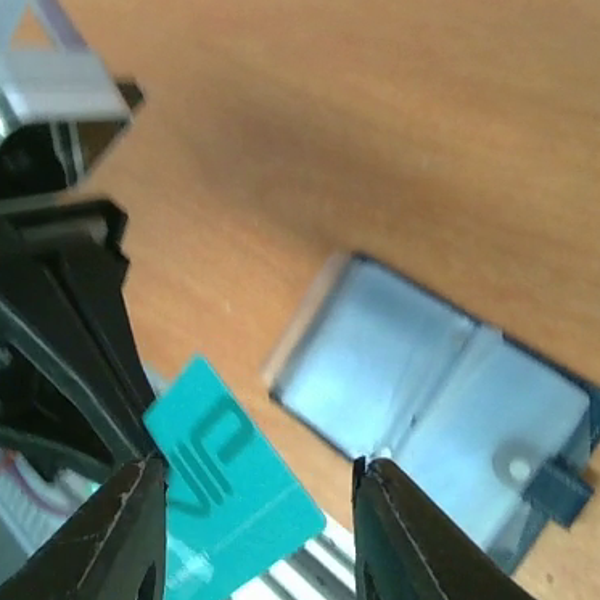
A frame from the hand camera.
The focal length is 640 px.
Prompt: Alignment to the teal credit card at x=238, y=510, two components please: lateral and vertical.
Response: Centering the claw on the teal credit card at x=238, y=510 means moving it 0.005 m to the left and 0.060 m down.

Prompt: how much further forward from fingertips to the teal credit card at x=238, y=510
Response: Moving straight along its axis, the tool tip reaches the level of the teal credit card at x=238, y=510 after 0.052 m.

